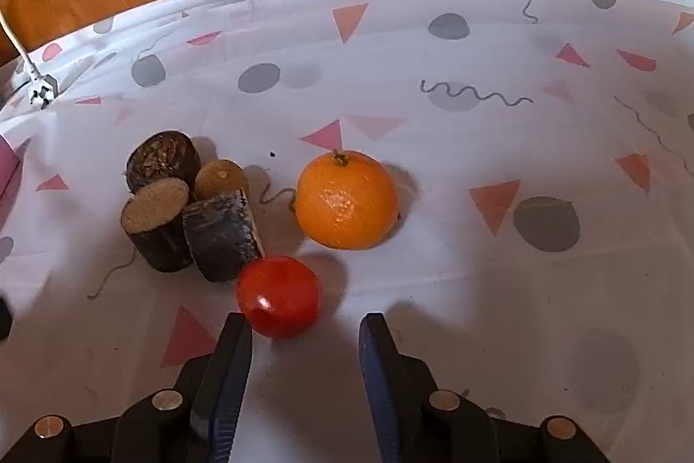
[request] Jaw opening for the tomato?
[reply] roughly 2.9 cm
[request] If I'm looking through this camera, how far away is the tomato?
[reply] roughly 12.8 cm
